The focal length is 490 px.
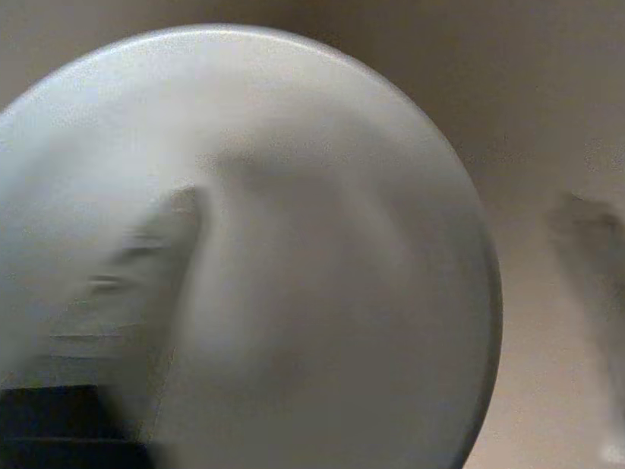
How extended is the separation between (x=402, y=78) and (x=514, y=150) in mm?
44

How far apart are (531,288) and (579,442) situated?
4.6 centimetres

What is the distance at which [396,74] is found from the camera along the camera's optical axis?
0.543 ft

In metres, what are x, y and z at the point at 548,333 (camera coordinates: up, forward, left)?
(-0.030, 0.144, -0.071)

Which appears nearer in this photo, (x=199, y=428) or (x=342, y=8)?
(x=199, y=428)

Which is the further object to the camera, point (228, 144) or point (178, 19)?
point (178, 19)

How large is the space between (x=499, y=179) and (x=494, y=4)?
64 millimetres

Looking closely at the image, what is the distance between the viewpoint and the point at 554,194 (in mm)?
153

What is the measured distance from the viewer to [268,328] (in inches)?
5.87

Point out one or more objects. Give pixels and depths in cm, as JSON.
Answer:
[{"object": "dish", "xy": [310, 185], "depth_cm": 14.1}]

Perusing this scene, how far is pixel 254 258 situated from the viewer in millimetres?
152

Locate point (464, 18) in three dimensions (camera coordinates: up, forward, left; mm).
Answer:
(75, 167, -53)

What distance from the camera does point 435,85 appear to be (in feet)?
0.54

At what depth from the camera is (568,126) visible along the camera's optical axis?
0.16m

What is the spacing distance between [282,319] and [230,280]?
2.1 centimetres

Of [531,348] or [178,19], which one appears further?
[178,19]

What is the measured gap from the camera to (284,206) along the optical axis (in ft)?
0.48

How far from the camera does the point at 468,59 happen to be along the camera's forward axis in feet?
0.54
